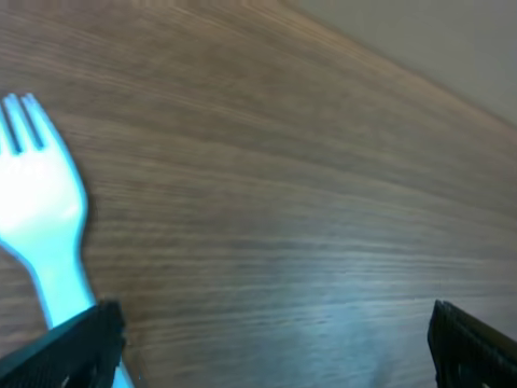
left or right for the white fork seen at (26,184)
I'm going with left.

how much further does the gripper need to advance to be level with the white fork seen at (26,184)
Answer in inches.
Something like 1.3 in.

